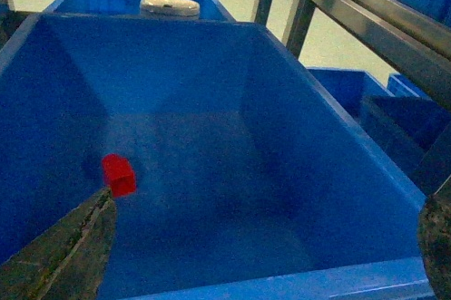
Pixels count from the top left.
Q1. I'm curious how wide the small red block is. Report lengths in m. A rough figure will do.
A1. 0.04

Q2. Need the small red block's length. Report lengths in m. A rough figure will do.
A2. 0.06

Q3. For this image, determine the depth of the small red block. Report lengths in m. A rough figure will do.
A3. 0.46

